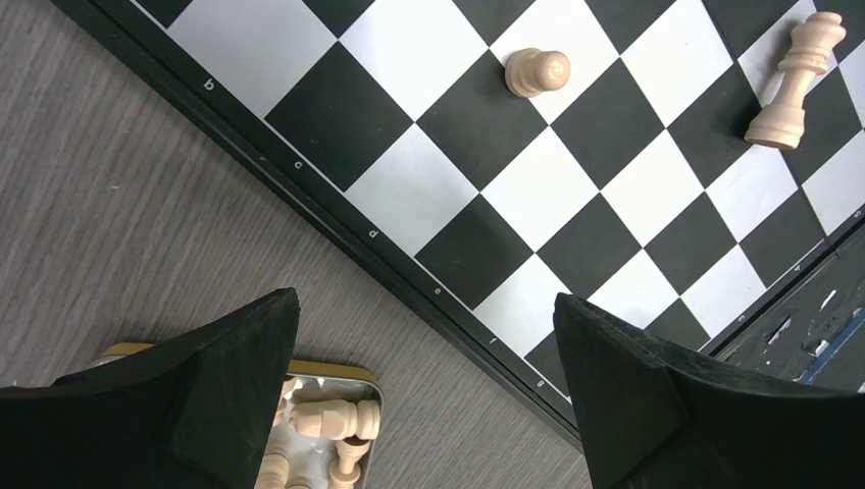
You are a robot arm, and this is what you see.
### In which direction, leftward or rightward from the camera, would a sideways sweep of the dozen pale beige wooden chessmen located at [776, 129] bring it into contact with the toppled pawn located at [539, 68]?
leftward

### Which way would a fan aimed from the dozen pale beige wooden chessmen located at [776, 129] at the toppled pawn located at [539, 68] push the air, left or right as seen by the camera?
left

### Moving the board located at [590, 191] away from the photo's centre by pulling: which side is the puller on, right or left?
right

